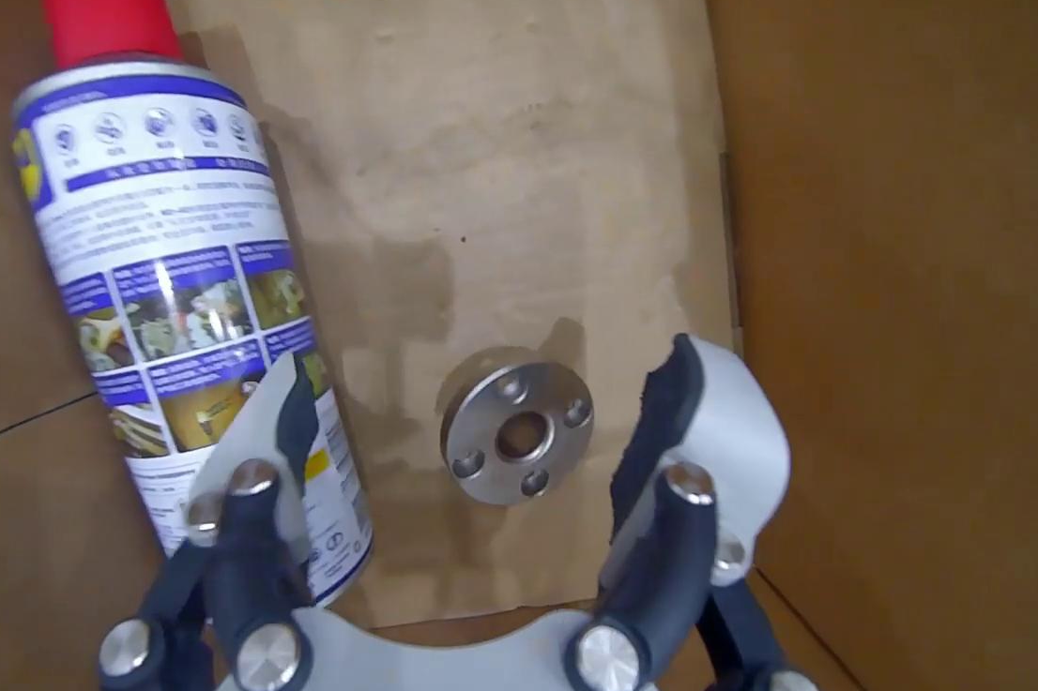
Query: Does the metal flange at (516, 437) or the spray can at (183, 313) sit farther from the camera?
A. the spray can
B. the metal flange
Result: B
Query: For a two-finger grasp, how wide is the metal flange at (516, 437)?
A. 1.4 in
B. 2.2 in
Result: B
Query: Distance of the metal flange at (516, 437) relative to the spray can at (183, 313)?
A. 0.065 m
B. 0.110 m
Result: B
